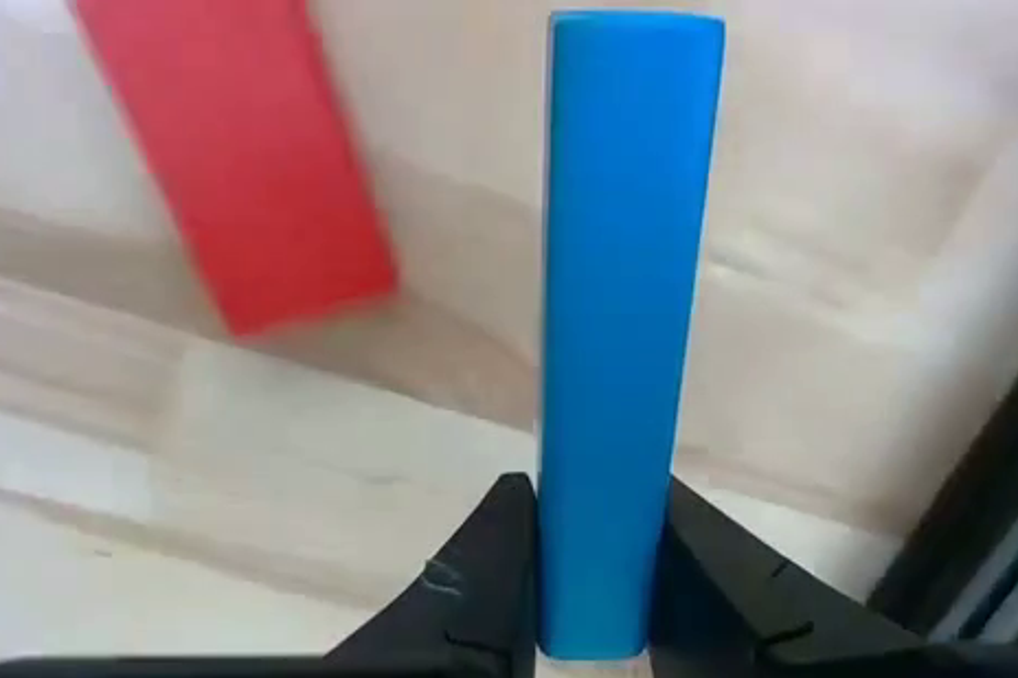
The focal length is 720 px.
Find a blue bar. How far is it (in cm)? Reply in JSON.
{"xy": [637, 60], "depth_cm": 6.6}
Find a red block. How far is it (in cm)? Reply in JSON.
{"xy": [209, 60], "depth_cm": 10.9}
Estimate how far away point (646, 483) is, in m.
0.084
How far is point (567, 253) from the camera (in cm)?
7.4
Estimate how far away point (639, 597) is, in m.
0.090
